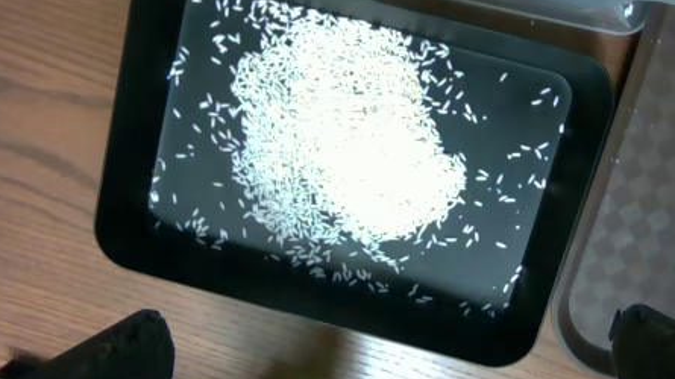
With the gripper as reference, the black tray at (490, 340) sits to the right.
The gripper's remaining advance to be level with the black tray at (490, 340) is 6.2 inches.
